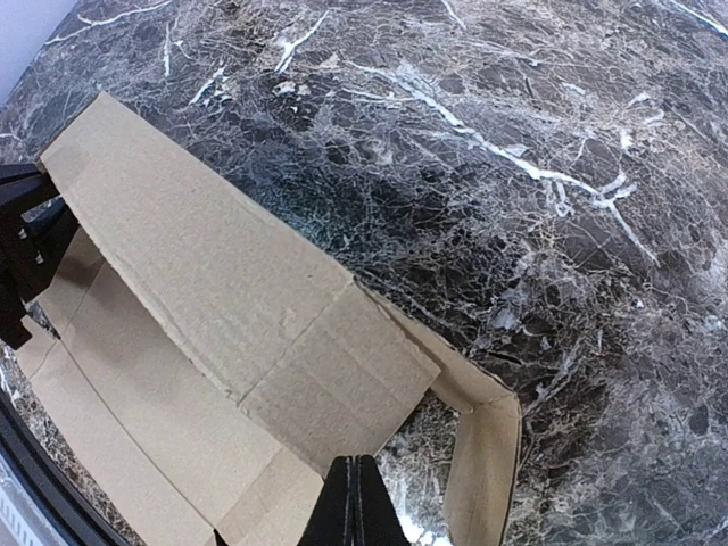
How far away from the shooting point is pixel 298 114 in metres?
0.235

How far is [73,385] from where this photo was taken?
0.214 m

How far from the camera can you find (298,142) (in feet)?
0.753

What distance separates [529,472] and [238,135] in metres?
0.263

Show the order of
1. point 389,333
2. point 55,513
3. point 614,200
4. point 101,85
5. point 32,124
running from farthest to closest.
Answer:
point 32,124, point 101,85, point 55,513, point 614,200, point 389,333

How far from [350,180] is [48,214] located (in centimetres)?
18.4

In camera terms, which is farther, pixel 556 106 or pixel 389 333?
pixel 556 106

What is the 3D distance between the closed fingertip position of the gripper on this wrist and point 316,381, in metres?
0.027

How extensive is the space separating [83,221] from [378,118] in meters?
0.171

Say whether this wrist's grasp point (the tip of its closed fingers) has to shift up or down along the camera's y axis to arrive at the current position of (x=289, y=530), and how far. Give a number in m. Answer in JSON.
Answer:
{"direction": "down", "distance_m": 0.082}

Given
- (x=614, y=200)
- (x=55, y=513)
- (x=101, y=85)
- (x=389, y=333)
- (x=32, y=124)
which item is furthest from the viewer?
(x=32, y=124)

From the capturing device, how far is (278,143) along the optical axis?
0.763ft

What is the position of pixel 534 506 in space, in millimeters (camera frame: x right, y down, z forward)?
(90, 116, 156)

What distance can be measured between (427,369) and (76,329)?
0.788 feet

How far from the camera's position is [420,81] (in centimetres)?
22.3

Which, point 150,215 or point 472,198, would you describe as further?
point 472,198

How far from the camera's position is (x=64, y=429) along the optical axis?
0.688 ft

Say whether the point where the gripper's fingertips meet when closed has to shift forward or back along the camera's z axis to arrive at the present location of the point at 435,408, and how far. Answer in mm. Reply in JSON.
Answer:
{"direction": "forward", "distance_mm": 86}

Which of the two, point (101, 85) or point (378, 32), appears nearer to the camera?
point (378, 32)

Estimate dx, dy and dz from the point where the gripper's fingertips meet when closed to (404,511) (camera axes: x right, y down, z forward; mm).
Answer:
(25, 67, 76)

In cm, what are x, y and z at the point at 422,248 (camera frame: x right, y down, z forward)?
(3.6, -1.3, 19.9)

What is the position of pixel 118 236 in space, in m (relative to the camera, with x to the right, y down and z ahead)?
(-0.080, -0.013, 0.117)

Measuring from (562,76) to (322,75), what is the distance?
16.0 cm

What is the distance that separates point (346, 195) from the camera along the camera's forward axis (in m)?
0.215

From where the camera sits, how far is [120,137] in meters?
0.141

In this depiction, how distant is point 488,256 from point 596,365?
3.17 inches

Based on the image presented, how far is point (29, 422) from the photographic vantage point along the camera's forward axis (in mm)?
229
